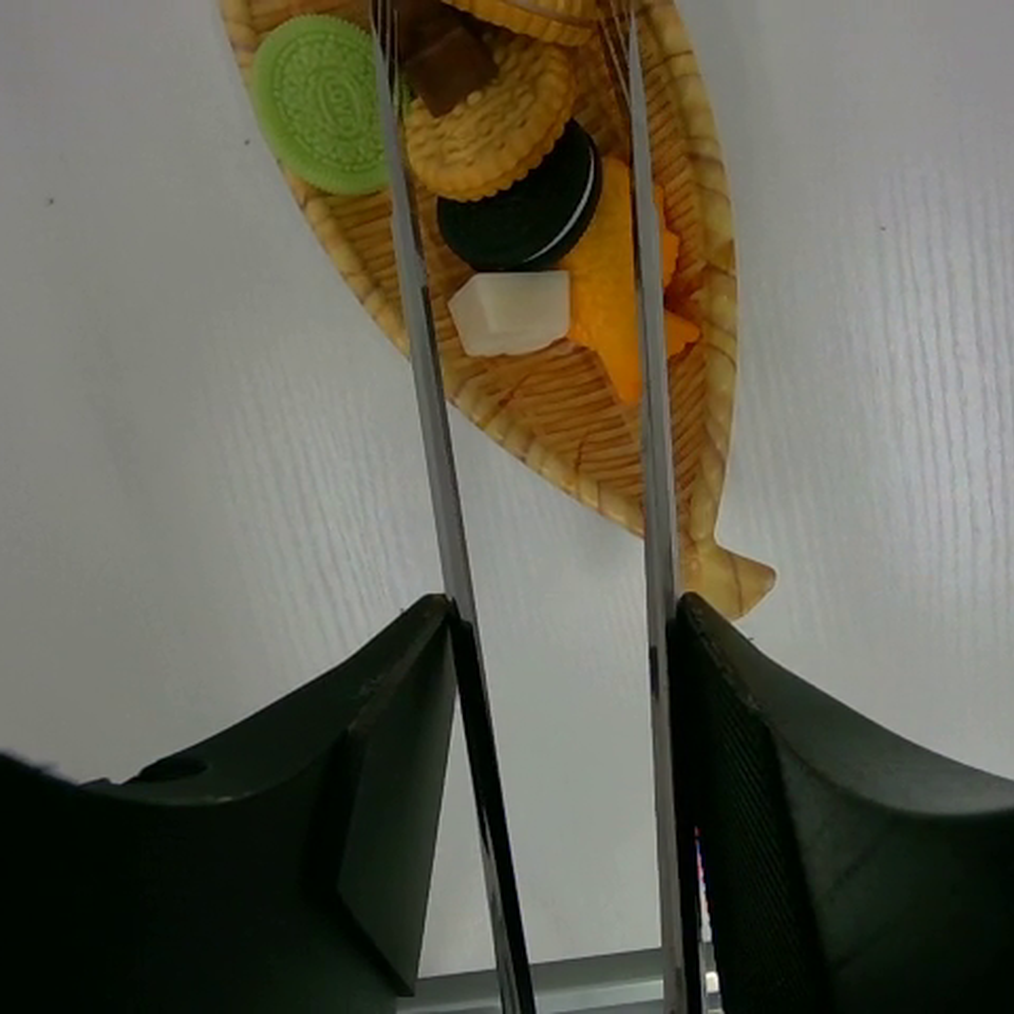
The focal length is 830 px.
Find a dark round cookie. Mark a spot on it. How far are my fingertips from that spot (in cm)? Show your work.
Where the fingertips would meet: pixel (561, 614), depth ≈ 14.9 cm
Dark round cookie: pixel (524, 227), depth ≈ 21.1 cm
Forward = object depth - fingertip depth = 21.1 - 14.9 = 6.2 cm
Right of the fingertips ≈ -0.9 cm
Down from the fingertips ≈ -9.1 cm
Total distance = √(forward² + right² + down²) = √(6.2² + (-0.9)² + (-9.1)²) = 11.0 cm
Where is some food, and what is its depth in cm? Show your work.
Position in the image: (510, 315)
Opposite edges: (453, 316), (569, 311)
Size in pixels = √((569 - 453)² + (316 - 311)²) = 116 px
True size ≈ 3.1 cm
Distance = focal length · true size / size in pixels = 830 · 3.1 / 116 = 22.2 cm
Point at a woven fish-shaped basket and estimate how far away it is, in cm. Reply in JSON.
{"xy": [548, 402], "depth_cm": 23.3}
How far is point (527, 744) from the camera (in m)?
0.290
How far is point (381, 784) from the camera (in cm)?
9.3
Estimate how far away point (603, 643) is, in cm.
27.8
